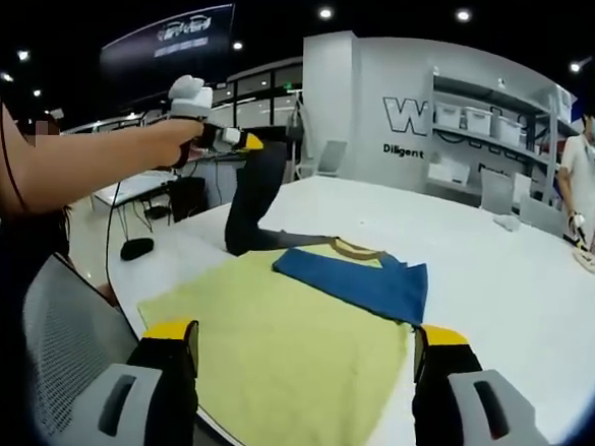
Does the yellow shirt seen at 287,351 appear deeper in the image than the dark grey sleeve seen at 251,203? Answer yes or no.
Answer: No.
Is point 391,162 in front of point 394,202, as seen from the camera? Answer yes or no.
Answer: No.
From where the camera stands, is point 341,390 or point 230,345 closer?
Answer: From the camera's viewpoint, the closer of point 341,390 and point 230,345 is point 341,390.
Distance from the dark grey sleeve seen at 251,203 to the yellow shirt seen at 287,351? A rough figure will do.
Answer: The vector from the yellow shirt seen at 287,351 to the dark grey sleeve seen at 251,203 has a length of 28 cm.
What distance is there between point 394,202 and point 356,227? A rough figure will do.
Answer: The vector from point 394,202 to point 356,227 has a length of 34 cm.
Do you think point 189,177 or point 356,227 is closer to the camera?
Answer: Looking at point 189,177 and point 356,227, the camera sits closer to point 356,227.
